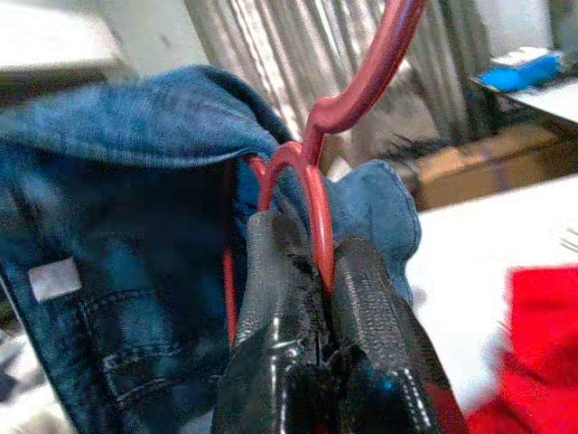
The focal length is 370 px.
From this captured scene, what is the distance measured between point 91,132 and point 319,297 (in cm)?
15.0

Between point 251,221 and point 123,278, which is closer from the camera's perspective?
point 251,221

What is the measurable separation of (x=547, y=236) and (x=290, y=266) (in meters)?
0.487

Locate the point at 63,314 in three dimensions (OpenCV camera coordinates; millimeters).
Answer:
(-145, 63, 235)

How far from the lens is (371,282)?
0.069 meters

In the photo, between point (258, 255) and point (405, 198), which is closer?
point (258, 255)

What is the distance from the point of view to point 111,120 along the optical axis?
17.2 cm

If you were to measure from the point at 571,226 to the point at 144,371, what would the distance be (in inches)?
19.37

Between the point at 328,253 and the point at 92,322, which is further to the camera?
the point at 92,322

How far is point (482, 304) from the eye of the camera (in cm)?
37.8

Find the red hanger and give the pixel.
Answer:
[316,180]

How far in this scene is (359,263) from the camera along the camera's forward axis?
0.075 m

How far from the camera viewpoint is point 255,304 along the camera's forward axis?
0.217ft

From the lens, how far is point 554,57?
1111 mm

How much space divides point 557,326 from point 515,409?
0.167ft

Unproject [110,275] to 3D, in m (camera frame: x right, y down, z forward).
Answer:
(-0.116, 0.039, 0.237)

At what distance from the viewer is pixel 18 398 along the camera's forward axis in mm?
423

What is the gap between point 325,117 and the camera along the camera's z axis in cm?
7.7
